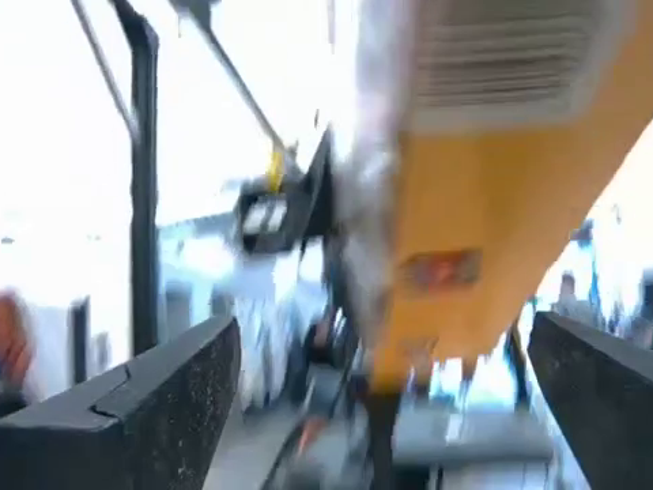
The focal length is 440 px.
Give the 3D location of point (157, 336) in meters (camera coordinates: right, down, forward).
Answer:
(-0.217, 0.119, 0.580)

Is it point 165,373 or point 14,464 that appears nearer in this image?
point 14,464

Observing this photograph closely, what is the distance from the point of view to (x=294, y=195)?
12.43 inches

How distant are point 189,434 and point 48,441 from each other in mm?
34

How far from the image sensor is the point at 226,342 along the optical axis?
95mm

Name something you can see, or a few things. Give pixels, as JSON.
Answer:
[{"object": "box", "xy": [502, 204]}]

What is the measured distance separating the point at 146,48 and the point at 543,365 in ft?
1.96

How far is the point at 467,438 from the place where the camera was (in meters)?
1.16

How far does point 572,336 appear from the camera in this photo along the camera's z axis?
8.8 centimetres

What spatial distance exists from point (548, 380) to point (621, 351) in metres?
0.02

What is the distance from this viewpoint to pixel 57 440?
49 millimetres

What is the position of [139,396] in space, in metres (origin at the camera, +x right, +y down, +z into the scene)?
(-0.027, 0.022, 0.065)

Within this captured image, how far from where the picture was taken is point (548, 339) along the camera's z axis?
0.10m

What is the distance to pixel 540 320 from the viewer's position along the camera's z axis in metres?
0.10

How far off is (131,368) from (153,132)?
1.755 feet

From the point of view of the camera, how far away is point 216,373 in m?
0.09
